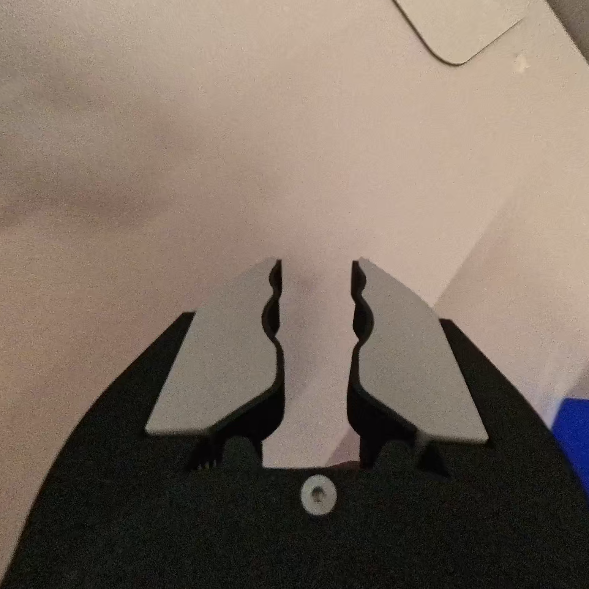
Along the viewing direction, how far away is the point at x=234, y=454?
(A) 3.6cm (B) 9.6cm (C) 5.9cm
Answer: C
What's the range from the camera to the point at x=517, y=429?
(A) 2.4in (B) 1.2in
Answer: A
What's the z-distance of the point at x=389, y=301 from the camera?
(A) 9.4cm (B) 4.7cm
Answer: A
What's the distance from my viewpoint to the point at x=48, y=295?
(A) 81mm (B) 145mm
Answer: B
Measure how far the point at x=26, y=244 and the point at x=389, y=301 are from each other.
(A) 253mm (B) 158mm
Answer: B
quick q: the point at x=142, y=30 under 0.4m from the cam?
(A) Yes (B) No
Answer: A
